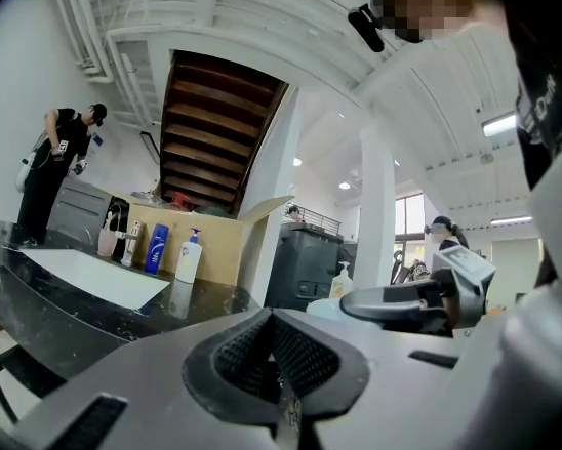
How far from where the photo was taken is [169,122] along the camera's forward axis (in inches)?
62.32

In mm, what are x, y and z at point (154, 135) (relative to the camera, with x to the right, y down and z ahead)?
(-2409, -1772, 2227)

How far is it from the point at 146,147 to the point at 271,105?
2.940 metres

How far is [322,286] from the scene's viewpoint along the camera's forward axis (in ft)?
3.879

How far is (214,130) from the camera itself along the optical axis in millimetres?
1769

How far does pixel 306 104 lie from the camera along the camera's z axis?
1.324 metres

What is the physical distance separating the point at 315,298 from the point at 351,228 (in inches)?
158.88

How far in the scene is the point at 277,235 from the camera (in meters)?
1.003

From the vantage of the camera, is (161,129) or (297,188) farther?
(297,188)

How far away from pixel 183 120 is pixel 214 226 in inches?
77.53

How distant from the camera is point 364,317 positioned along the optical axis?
12.8 cm

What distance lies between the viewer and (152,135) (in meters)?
2.205

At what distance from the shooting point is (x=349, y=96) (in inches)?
51.49

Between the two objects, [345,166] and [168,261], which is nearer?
[168,261]

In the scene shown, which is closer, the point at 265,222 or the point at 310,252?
the point at 265,222

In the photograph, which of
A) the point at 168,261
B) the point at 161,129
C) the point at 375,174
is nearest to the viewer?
the point at 168,261

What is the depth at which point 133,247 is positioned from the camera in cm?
45.1

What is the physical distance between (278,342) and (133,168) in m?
3.877

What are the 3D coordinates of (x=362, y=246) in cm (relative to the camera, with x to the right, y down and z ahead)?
(71.6, 18.4, 127.5)

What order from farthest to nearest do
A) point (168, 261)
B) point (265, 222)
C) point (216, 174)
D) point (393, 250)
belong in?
point (216, 174)
point (393, 250)
point (265, 222)
point (168, 261)

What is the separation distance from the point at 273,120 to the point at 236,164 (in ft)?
2.844

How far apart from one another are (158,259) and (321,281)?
3.643 ft

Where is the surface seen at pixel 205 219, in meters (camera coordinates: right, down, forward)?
(-0.310, -0.023, 0.596)
